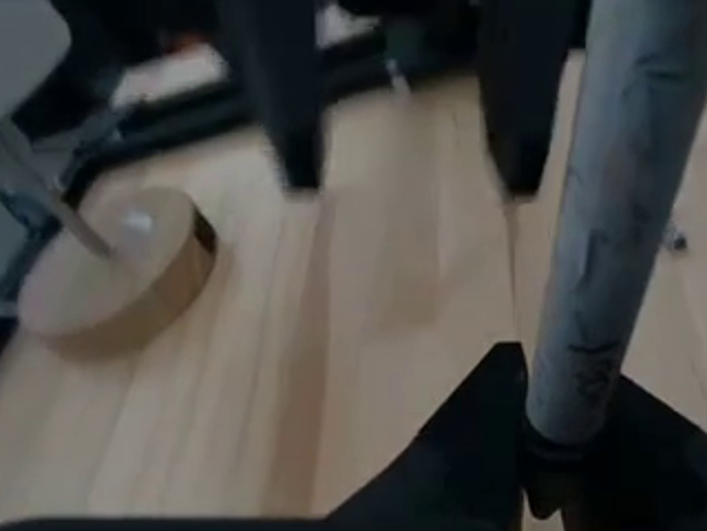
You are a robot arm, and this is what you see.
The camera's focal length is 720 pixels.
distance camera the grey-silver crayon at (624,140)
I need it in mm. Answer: around 46 mm
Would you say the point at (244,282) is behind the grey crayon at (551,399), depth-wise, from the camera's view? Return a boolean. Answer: true
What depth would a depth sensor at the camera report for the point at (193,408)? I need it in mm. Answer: around 452 mm
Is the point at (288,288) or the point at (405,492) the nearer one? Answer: the point at (405,492)
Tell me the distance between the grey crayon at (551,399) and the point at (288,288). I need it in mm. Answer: around 420 mm
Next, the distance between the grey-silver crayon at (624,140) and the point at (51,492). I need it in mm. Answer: around 475 mm
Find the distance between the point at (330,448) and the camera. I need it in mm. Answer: around 386 mm
